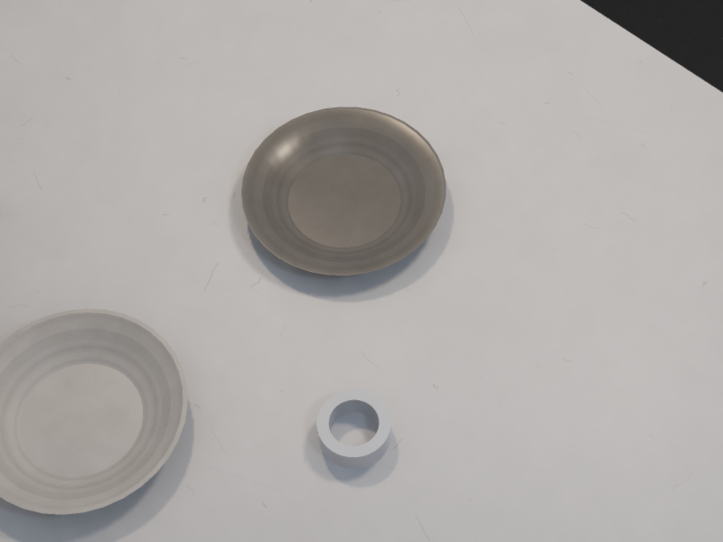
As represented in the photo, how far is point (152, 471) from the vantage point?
797 millimetres

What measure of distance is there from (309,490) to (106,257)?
0.751ft

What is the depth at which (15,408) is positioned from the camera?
2.755 feet

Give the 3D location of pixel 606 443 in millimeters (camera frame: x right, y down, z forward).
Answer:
(157, 110, 822)

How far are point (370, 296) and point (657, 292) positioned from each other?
0.20 metres

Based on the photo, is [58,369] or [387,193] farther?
[387,193]

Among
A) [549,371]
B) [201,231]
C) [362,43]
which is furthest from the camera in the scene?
[362,43]

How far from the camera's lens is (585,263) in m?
0.89

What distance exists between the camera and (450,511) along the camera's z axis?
0.80 m

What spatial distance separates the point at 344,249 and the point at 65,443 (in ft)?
0.75

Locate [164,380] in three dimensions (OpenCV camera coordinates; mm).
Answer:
(-129, 72, 837)

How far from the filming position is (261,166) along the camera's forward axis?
92.2 centimetres

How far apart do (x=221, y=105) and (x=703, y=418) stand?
0.42 meters

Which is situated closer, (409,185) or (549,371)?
(549,371)

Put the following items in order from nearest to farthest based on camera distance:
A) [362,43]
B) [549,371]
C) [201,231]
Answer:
1. [549,371]
2. [201,231]
3. [362,43]

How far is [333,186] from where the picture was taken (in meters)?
0.93

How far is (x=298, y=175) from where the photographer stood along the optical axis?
93.2 cm

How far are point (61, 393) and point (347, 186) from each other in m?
0.25

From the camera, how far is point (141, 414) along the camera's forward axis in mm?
837

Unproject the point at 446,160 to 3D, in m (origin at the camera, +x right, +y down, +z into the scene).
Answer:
(0.062, -0.081, 0.940)

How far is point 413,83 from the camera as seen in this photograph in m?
0.98

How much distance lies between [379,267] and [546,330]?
0.394 ft

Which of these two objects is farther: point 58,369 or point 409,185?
point 409,185
